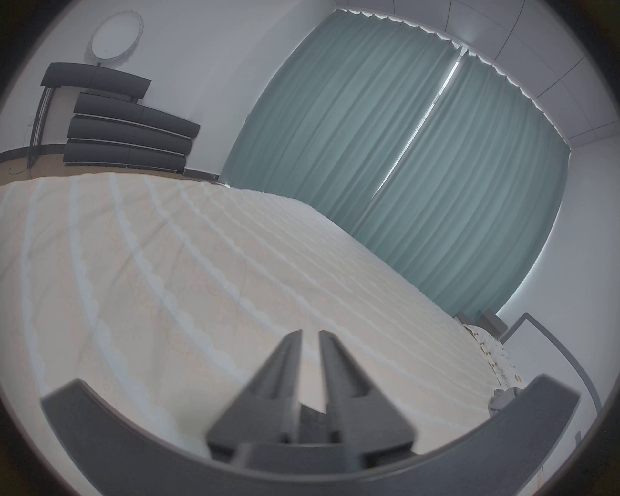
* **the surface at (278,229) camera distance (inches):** 18.4
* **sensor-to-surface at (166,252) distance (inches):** 7.2
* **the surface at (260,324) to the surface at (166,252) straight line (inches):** 6.2
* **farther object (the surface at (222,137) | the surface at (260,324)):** surface at (222,137)
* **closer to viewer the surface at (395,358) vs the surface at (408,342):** surface at (395,358)
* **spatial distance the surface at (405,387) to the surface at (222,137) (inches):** 89.3
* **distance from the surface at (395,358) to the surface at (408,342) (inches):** 4.2
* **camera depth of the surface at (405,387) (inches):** 8.0
